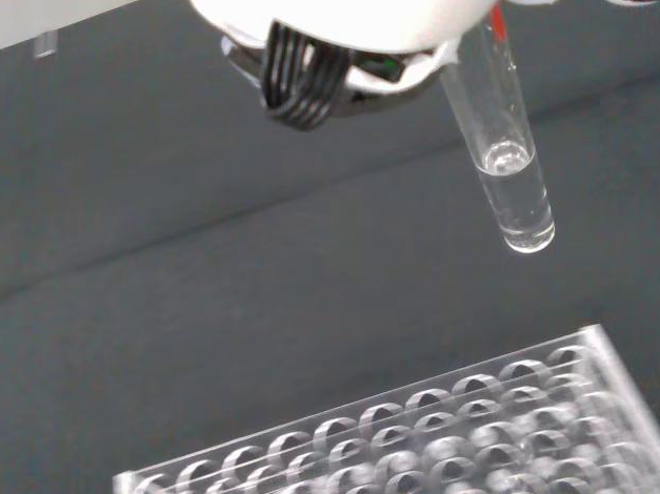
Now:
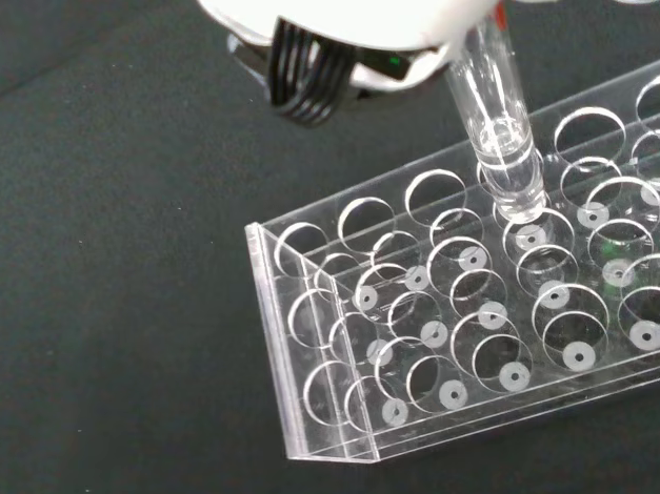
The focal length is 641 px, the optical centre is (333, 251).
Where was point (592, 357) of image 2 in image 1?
out of view
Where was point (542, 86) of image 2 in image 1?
[339, 376]
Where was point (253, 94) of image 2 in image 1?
[139, 352]
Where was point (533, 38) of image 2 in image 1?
[336, 340]
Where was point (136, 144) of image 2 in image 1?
[40, 381]
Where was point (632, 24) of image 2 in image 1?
[397, 340]
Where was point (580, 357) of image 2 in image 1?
out of view
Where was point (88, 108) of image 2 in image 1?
[6, 346]
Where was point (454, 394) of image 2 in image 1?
out of view
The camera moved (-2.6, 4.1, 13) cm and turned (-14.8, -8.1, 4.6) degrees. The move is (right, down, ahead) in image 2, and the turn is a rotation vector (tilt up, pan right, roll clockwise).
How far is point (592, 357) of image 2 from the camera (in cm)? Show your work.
In image 1: out of view, so can't triangulate
Depth by eye ≈ 23.5 cm
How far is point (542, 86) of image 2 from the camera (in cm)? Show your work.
In image 1: (339, 376)
Lens distortion: small
Corrected for the turn = (339, 376) rotated by (14.8, 8.1, -4.6) degrees = (433, 205)
Shift in y = 205 − 86 = 119 px
Pixels from centre = 205 − 251 = -46 px
Depth = (focal length × move down − pixels from centre × move ahead) ÷ shift = (641 × 4.1 − (-46) × 13) ÷ 119 = (2628.1 − (-598)) ÷ 119 = 3226.1 ÷ 119 = 27.1 cm
